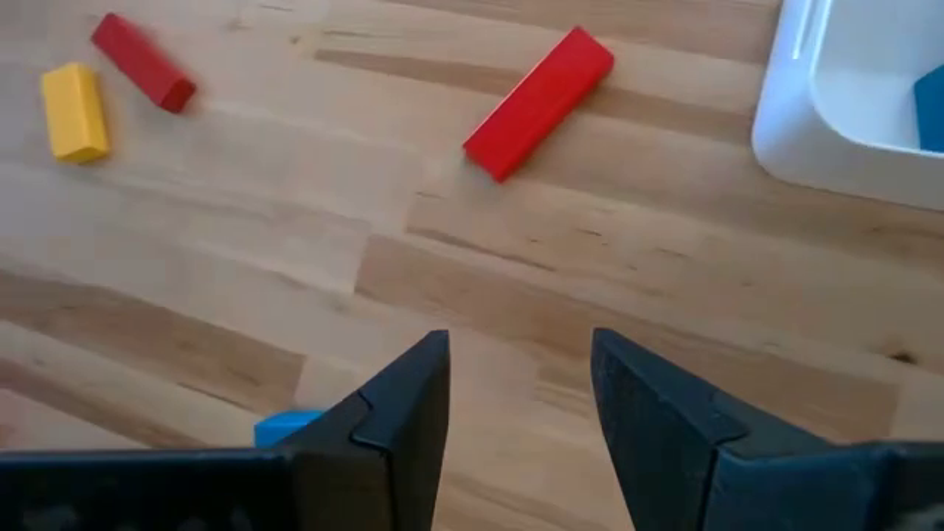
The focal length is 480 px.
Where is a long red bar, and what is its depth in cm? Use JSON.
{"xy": [539, 101], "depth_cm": 26.0}
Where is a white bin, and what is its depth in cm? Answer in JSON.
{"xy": [848, 109], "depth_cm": 24.4}
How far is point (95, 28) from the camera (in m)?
0.317
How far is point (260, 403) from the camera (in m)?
0.294
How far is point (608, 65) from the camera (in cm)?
25.6
